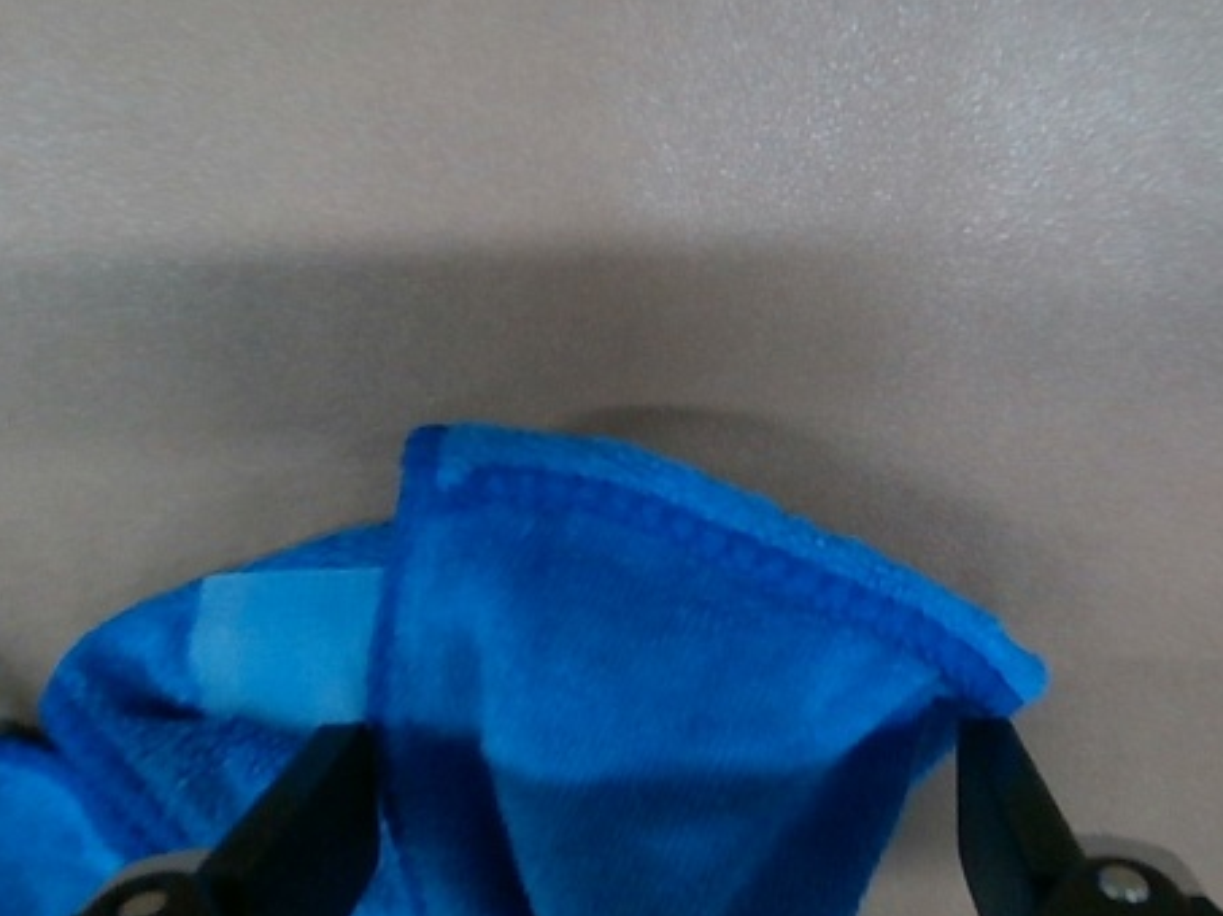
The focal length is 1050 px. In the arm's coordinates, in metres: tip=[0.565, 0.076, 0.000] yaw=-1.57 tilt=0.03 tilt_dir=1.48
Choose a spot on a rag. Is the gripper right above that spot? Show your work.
Rag: pixel (651, 660)
Where the gripper would land: (666, 746)
Offset right in the picture ≈ 0.000 m
Offset up in the picture ≈ 0.023 m
Picture right, in the arm's axes = (cos(yaw), sin(yaw)) = (cos(-1.57), sin(-1.57)) = (0.001, -1.000)
Picture up, in the arm's axes = (-sin(yaw), cos(yaw)) = (1.000, 0.001)
Move = offset right · picture right + offset up · picture up = 0.000 · (0.001, -1.000) + 0.023 · (1.000, 0.001) = (0.023, 0.000) m
Goal = tip + move = (0.565, 0.076) + (0.023, 0.000) = (0.588, 0.076) m
Distance to move = √(0.023² + 0.000²) = 0.023 m
Lined up (within 0.02 m)? 0.023 ≥ 0.02, so no
